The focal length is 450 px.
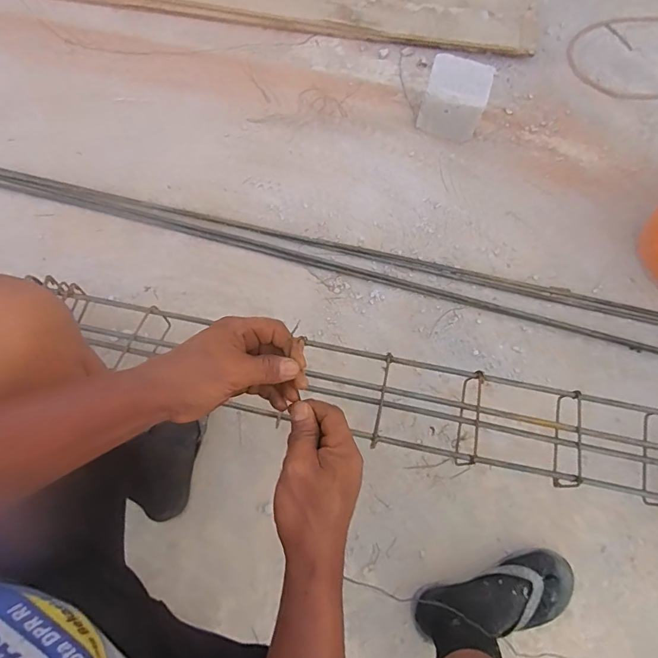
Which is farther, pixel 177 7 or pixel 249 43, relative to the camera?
pixel 177 7

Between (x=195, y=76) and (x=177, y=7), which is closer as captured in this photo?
(x=195, y=76)

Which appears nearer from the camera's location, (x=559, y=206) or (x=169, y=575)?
(x=169, y=575)

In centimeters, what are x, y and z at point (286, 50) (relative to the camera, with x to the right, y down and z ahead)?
(-11.0, -72.2, 116.8)

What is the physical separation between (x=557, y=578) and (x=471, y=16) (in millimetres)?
1294

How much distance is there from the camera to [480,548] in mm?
785

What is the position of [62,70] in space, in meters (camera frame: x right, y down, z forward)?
(-0.690, -0.670, 1.166)

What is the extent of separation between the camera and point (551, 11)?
1.218 metres

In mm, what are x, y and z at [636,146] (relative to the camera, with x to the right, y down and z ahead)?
(757, -447, 1106)

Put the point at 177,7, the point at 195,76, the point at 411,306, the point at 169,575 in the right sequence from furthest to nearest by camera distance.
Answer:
the point at 177,7, the point at 195,76, the point at 411,306, the point at 169,575

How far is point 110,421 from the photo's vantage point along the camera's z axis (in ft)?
1.113

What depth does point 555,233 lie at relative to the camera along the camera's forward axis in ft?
3.306

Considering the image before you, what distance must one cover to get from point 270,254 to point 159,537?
1.886 ft

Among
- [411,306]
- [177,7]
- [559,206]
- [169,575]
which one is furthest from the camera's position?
[177,7]

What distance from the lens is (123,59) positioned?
119.5 cm

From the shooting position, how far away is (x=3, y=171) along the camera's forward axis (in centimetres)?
104.7

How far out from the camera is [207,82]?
3.710ft

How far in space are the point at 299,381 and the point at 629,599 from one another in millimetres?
773

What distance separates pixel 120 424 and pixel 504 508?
2.320ft

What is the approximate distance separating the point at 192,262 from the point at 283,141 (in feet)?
1.249

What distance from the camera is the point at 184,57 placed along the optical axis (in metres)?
1.201

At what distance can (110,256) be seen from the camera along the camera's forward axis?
96.6 cm

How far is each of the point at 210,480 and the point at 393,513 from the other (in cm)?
33.3
